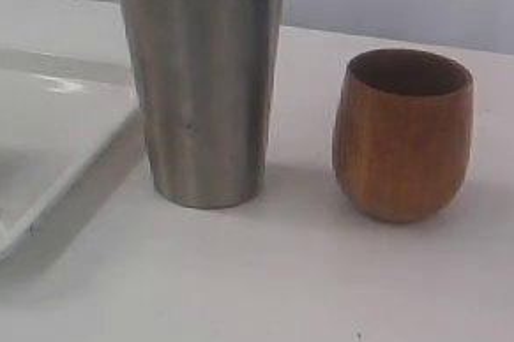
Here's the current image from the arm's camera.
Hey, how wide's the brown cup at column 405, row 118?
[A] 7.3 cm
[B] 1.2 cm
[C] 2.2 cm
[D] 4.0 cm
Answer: A
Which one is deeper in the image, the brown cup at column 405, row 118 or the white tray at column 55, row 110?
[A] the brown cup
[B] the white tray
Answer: B
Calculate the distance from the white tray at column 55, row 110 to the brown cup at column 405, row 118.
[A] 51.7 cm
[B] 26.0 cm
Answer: B
